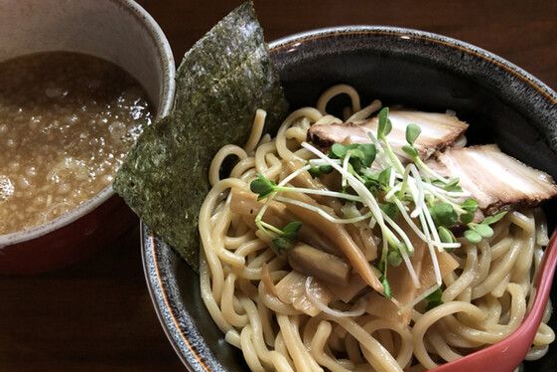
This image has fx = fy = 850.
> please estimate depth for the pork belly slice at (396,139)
374mm
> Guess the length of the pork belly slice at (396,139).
70mm
